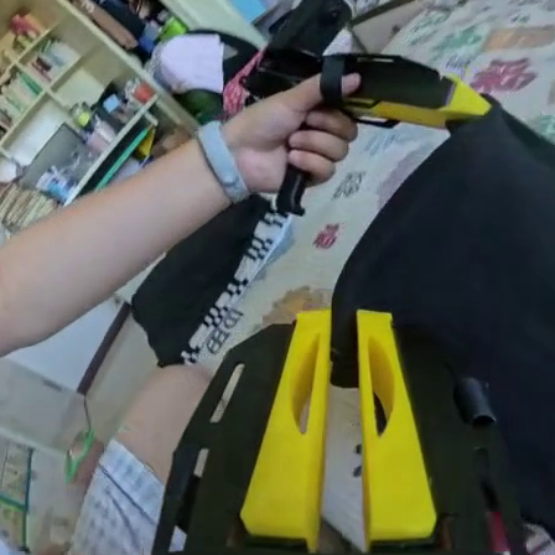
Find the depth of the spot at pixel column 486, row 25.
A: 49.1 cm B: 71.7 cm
B: 71.7 cm
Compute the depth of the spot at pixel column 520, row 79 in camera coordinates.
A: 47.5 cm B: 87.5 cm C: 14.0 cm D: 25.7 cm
A: 47.5 cm
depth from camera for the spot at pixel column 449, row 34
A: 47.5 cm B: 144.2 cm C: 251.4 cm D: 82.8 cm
D: 82.8 cm
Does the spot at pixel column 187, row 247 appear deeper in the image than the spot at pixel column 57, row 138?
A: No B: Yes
A: No
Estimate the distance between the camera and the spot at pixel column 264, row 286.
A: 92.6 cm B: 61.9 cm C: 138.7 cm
B: 61.9 cm
